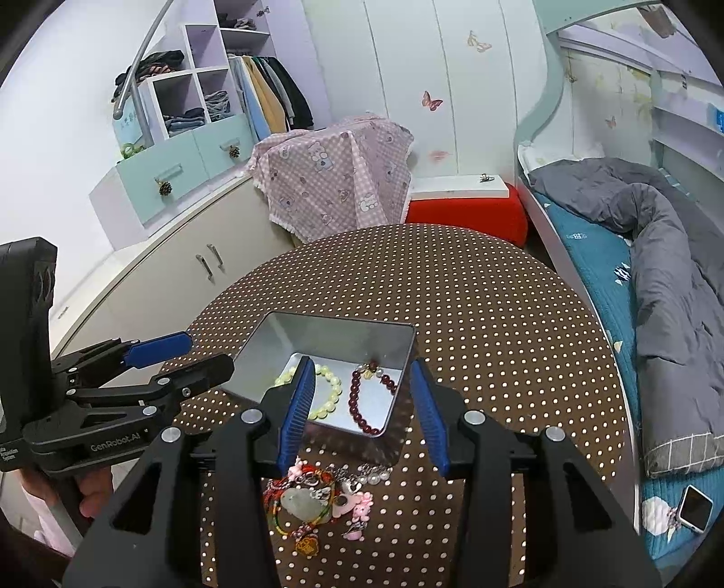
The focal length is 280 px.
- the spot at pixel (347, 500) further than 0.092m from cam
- Yes
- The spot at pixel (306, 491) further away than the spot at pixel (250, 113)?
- No
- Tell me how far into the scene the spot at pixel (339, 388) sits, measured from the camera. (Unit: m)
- 0.249m
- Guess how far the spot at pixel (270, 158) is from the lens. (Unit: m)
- 1.067m
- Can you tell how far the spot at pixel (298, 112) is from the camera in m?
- 1.320m
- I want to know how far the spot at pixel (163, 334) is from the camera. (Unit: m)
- 0.700m
